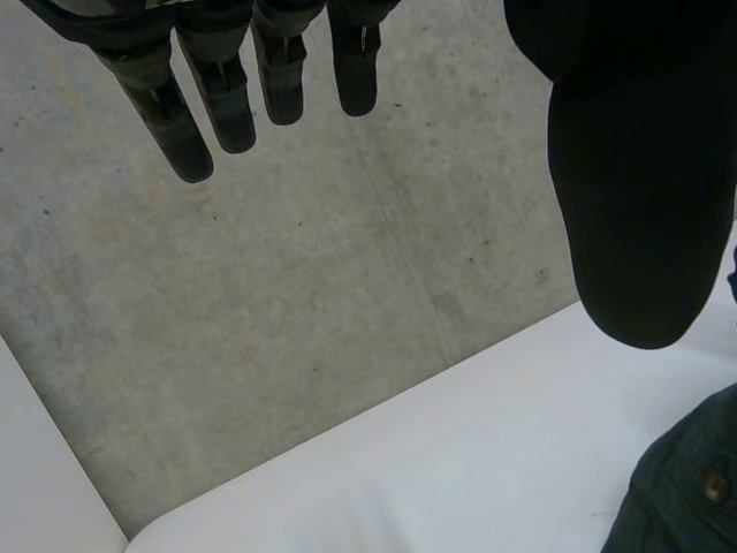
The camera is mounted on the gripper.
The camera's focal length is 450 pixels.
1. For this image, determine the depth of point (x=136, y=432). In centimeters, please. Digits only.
67
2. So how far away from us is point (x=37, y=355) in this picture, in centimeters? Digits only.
63
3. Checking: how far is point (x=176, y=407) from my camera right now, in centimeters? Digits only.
68
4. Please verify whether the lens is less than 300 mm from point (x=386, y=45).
No
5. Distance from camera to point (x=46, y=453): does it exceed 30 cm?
Yes
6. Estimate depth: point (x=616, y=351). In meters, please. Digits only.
0.66
